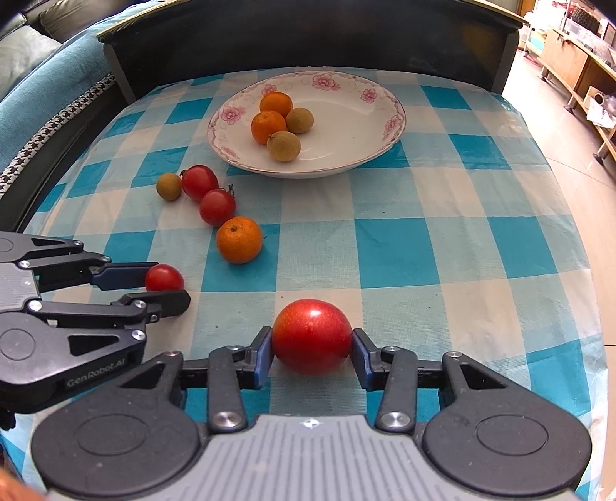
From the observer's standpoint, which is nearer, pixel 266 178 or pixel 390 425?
pixel 390 425

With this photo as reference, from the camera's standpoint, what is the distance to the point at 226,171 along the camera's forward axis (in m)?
0.249

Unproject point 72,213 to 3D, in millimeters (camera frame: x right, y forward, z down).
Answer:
(-270, 239, -62)

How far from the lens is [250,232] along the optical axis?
0.189 m

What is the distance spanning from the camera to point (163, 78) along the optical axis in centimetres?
36.2

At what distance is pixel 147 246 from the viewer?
0.215m

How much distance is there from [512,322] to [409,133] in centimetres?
20.4

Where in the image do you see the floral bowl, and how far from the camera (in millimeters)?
[379,116], 247 millimeters

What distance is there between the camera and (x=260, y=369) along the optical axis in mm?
98

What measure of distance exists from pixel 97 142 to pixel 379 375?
0.456m

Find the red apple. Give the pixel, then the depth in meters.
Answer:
(311, 336), 0.119 meters

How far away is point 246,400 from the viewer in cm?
15.7

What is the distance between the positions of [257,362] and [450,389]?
0.066 metres

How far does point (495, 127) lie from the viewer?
0.253 meters

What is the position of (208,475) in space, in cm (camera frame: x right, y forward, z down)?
(-1.8, 3.9, 3.7)

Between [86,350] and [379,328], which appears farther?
[379,328]

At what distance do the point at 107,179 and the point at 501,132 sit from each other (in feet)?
1.501

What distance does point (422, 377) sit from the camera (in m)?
0.089

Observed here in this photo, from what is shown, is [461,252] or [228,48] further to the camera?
[228,48]
